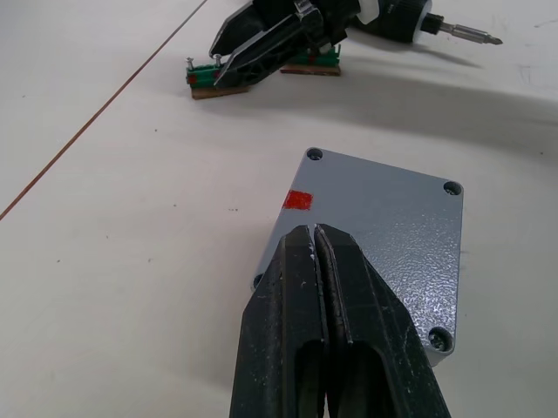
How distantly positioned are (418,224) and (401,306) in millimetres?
78

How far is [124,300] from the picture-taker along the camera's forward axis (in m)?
0.173

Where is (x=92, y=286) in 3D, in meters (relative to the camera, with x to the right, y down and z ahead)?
(-0.096, 0.041, 0.177)

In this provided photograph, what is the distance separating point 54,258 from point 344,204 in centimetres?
15.9

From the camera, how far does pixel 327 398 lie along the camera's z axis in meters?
0.066

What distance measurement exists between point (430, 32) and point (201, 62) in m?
0.201

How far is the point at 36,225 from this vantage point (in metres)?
0.199

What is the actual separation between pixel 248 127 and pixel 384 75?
12.7 cm

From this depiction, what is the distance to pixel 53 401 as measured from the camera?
148 millimetres

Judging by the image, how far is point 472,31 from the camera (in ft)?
0.952

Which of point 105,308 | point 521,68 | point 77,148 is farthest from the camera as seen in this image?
point 521,68

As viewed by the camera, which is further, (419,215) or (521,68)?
(521,68)

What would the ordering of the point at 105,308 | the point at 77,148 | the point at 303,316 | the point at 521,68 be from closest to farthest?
the point at 303,316, the point at 105,308, the point at 77,148, the point at 521,68

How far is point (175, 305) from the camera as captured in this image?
171mm

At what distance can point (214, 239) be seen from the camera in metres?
0.192

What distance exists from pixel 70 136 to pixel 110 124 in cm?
2.8

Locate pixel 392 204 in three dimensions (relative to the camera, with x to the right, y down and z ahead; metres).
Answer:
(0.047, -0.002, 0.141)

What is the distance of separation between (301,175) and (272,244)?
0.038m

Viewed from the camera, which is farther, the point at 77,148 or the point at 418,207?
the point at 77,148

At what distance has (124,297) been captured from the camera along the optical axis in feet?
0.569

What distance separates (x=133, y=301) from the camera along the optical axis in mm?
172

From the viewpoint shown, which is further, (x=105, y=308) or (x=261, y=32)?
(x=261, y=32)

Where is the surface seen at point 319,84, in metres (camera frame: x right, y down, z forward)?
(0.032, -0.097, 0.272)
